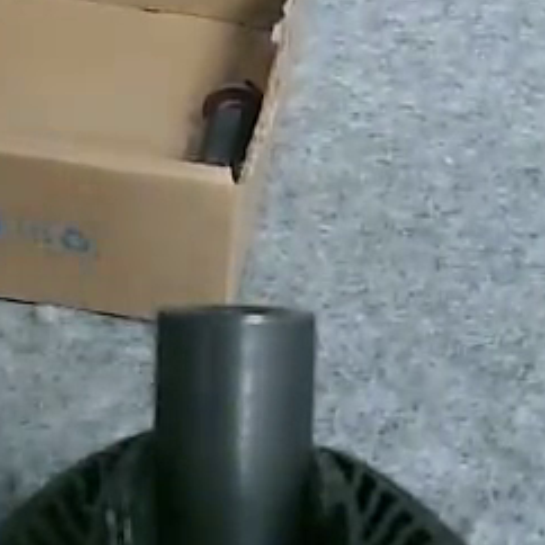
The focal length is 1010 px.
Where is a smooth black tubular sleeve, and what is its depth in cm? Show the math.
Position in the image: (237, 365)
Edges: (154, 470), (314, 470)
Apparent size = 314 - 154 = 160 px
Real size ~ 1.9 cm
Distance from the camera = focal length * real size / apparent size = 1010 * 1.9 / 160 = 12.0 cm
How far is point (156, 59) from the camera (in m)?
0.343
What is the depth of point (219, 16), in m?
0.362
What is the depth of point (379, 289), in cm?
27.6
